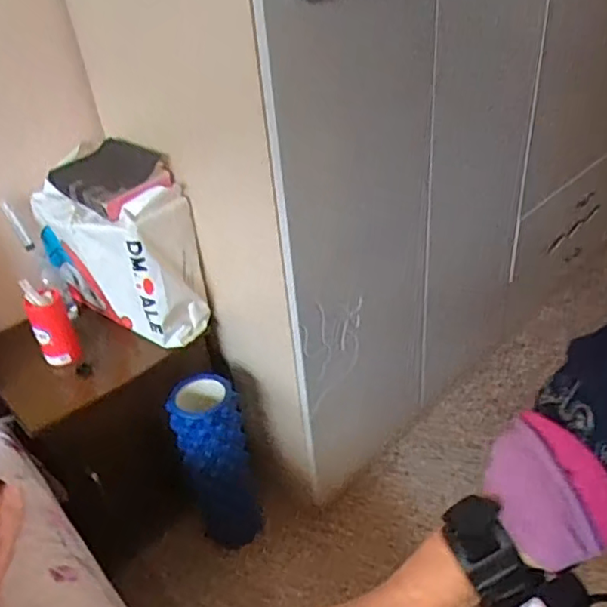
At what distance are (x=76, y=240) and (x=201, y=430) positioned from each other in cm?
41.7

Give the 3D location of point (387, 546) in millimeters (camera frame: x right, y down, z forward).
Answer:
(184, 532, 1313)

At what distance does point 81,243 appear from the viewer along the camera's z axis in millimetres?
1068

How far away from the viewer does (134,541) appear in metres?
1.249

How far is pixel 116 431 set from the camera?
1213 millimetres

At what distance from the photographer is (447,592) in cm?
36.9

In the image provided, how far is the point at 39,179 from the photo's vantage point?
1.115 meters

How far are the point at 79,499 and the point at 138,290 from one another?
440 mm

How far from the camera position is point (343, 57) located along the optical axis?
0.905 m

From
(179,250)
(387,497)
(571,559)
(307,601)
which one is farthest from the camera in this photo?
(387,497)

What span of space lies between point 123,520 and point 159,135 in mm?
768

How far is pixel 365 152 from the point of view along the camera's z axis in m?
1.152

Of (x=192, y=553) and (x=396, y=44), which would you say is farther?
(x=192, y=553)

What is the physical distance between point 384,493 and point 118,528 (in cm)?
60.2

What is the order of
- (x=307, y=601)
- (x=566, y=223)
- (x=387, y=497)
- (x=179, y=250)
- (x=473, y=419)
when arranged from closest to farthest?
(x=179, y=250) → (x=307, y=601) → (x=387, y=497) → (x=473, y=419) → (x=566, y=223)

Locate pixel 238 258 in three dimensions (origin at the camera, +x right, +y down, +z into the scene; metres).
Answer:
(-0.124, -0.086, 1.155)

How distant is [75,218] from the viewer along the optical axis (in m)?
1.053

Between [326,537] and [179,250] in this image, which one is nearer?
[179,250]

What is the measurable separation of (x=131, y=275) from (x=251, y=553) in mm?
684

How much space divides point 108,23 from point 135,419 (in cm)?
73.8

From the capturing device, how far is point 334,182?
4.095 feet

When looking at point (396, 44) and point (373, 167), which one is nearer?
point (396, 44)

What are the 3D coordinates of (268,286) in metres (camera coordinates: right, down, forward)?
(-0.069, -0.034, 1.187)
